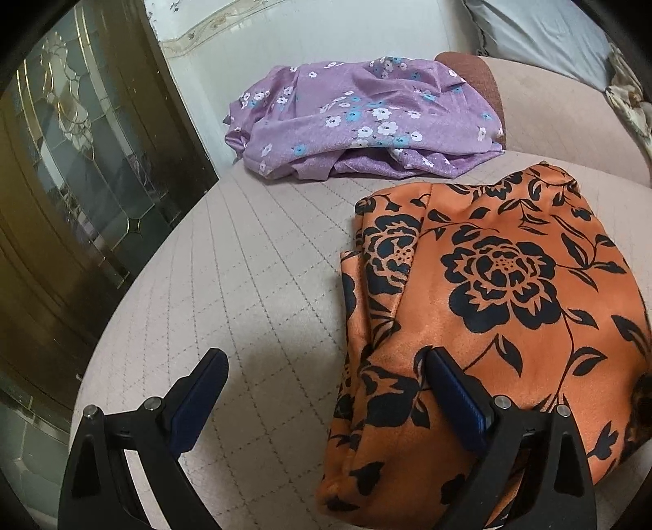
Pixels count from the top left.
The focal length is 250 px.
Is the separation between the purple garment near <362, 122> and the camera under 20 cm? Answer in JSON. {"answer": false}
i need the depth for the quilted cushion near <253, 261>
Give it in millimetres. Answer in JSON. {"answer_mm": 257}
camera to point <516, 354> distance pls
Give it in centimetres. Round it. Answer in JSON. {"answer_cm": 8}
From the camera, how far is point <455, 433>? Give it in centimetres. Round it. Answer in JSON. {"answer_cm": 7}
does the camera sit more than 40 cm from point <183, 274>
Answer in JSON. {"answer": false}
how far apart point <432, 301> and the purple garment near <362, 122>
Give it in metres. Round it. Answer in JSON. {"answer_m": 0.28}
